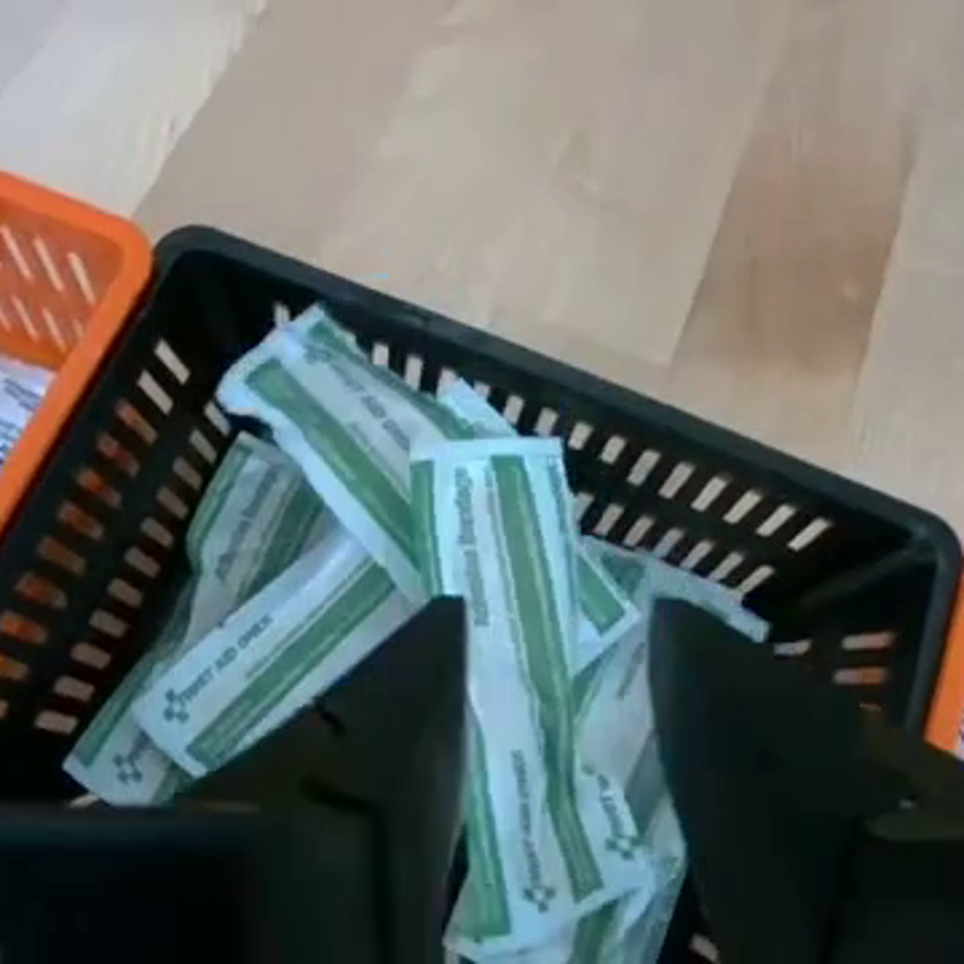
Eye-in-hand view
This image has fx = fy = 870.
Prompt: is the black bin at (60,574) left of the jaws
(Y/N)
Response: Y

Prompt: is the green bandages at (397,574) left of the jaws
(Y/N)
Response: Y

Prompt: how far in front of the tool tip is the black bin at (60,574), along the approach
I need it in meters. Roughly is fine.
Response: Ignoring sideways offset, the black bin at (60,574) is ahead of the fingertips along the tool axis by 0.04 m.

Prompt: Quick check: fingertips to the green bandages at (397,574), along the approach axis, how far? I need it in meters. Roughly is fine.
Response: The approach-axis offset between the TCP and the green bandages at (397,574) is 0.05 m.

